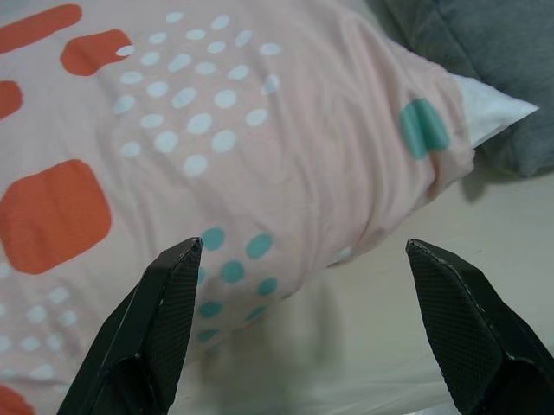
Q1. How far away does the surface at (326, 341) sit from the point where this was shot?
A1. 11.2 inches

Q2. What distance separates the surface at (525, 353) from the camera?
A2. 2.6 inches

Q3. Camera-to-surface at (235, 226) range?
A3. 8.3 inches

